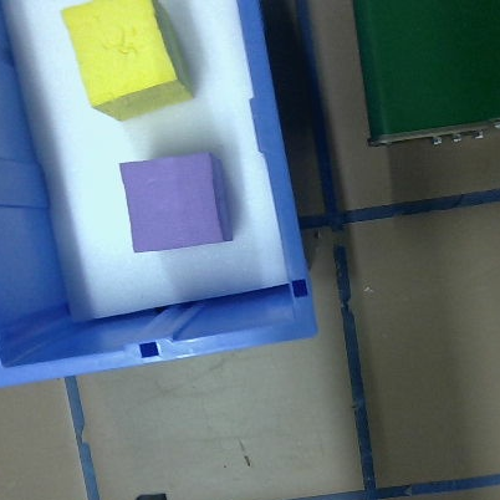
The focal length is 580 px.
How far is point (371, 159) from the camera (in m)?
0.462
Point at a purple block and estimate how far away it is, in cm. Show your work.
Position in the image: (174, 193)
Endpoints: (169, 157), (183, 247)
Size in the image = √((183 - 169)² + (247 - 157)²) = 91 px
Real size ≈ 6.1 cm
Depth = focal length · real size / size in the image = 580 · 6.1 / 91 = 38.9 cm
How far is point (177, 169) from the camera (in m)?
0.391
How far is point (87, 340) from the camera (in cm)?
40.0
